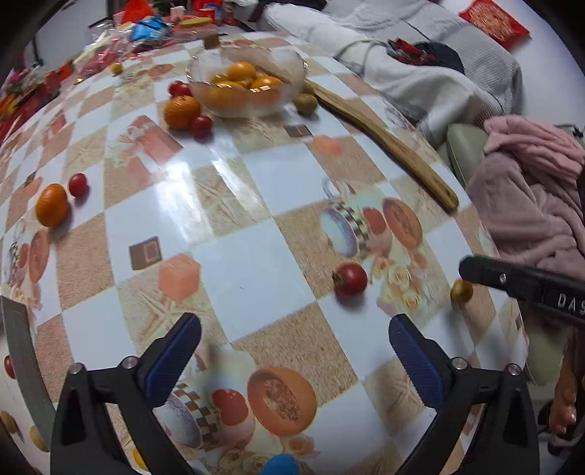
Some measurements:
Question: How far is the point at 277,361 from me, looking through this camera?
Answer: around 127 mm

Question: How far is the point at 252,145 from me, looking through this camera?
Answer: around 182 mm

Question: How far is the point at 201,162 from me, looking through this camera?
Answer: around 165 mm

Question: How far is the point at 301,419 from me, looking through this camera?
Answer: around 115 mm

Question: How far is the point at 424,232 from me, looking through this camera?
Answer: around 190 mm

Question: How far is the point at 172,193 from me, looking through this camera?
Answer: around 150 mm

